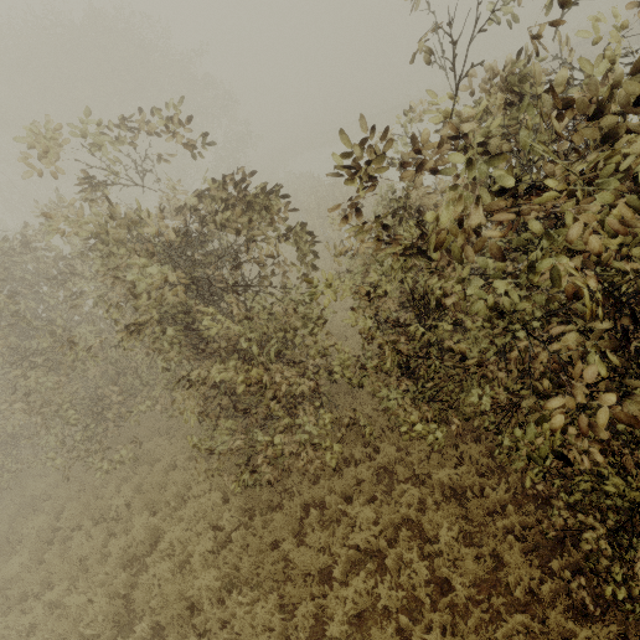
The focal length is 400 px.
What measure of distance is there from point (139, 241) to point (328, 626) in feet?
19.5

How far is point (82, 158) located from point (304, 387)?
29.9m

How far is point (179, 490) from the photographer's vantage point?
9.78 metres

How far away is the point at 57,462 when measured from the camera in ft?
31.7

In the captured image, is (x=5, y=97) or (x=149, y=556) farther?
(x=5, y=97)

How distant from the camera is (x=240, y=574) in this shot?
7530 mm

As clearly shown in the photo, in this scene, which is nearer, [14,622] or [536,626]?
[536,626]

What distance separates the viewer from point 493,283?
3378 mm

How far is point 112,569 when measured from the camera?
869 cm

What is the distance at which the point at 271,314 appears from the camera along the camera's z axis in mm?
7305

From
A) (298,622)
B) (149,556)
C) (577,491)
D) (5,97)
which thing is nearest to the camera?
(577,491)

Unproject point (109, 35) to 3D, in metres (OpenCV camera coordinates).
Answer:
(-12.00, -16.42, 23.92)

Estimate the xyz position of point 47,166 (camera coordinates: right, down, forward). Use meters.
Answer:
(-3.26, -1.85, 5.04)

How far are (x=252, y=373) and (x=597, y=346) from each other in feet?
14.2

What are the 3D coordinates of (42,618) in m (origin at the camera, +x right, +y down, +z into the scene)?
(-5.57, 6.04, 8.37)

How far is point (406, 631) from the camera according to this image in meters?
5.68

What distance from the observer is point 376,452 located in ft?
27.8

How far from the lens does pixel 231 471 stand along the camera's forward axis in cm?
901

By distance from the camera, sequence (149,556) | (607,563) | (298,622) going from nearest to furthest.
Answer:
(607,563), (298,622), (149,556)

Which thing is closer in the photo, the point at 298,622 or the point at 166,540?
the point at 298,622

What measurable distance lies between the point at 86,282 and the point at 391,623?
847 cm
